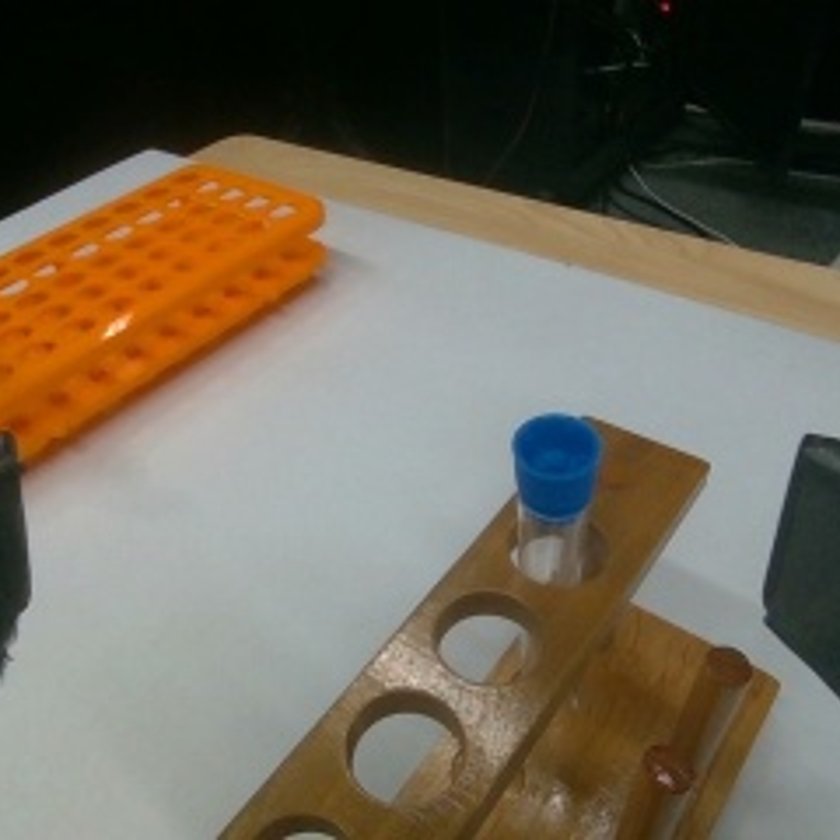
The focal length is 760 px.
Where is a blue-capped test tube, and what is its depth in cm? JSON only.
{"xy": [558, 442], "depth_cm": 14.9}
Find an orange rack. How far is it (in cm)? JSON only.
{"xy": [78, 316], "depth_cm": 36.7}
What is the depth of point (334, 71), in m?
1.589
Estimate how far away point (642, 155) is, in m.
1.900
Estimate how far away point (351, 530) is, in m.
0.302
